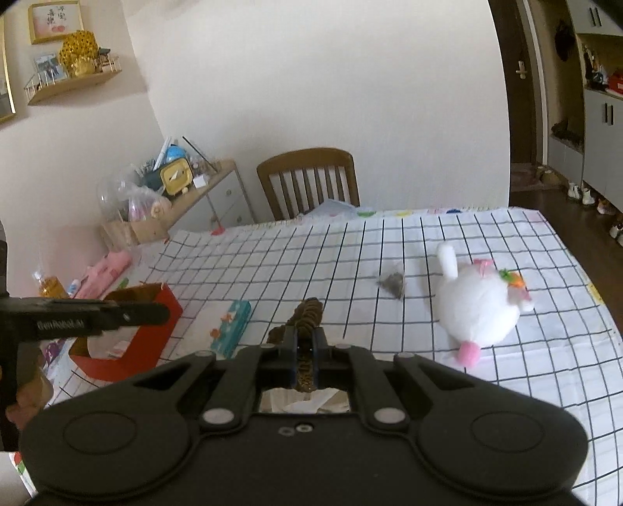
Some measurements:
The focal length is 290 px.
Query: What's the length of the vector from the tabletop at (312, 249) to the brown scrunchie at (308, 313)?
Result: 16.0 in
Query: What's the length of the vector from point (303, 111) to point (436, 48)?
Result: 25.1 in
Query: What's the length of the vector from point (245, 102) to point (468, 398)?
Result: 53.0 in
Query: What's the length of the vector from point (362, 403) to point (308, 292)?
Result: 15.7 in
Query: Work out which of the brown scrunchie at (308, 313) and the tabletop at (312, 249) is closer to the camera.
Result: The brown scrunchie
Query: quick q: point (526, 196) under 30 in from the cam?
Result: No
Query: Which sits in front relative to the camera, point (468, 398) or point (245, 102)?
Result: Point (468, 398)
